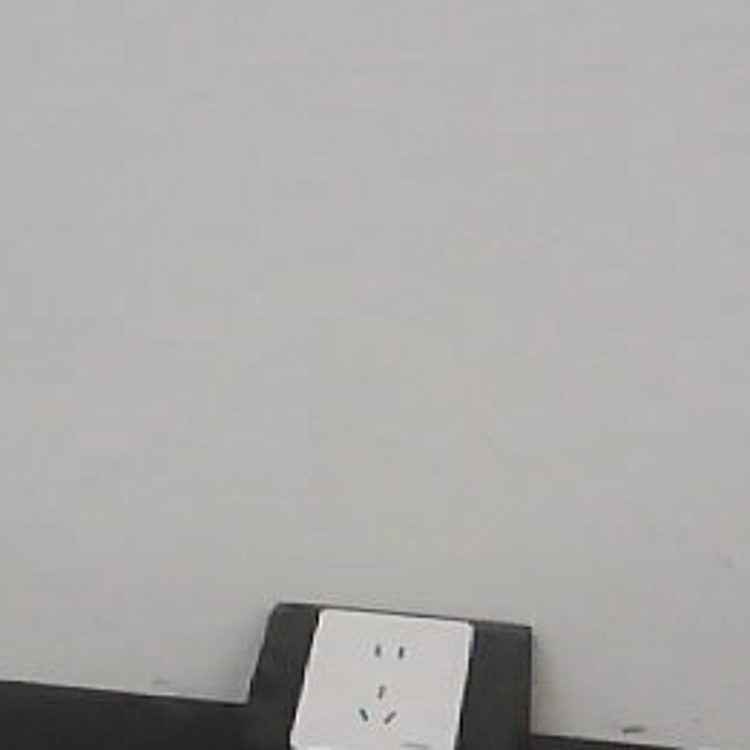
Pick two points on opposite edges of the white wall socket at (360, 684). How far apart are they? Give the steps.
Real size ≈ 8.4 cm
Edges: (305, 679), (462, 695)
Apparent size = √((462 - 305)² + (695 - 679)²) = 158 px
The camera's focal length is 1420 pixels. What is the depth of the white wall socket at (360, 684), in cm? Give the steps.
Distance = focal length × real size / apparent size = 1420 × 8.4 / 158 = 75.5 cm
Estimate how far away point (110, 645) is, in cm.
83.1
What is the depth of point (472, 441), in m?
0.75
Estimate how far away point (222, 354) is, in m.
0.75
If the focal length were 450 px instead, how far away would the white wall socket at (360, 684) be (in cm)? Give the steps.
Distance = focal length × real size / apparent size = 450 × 8.4 / 158 = 23.9 cm
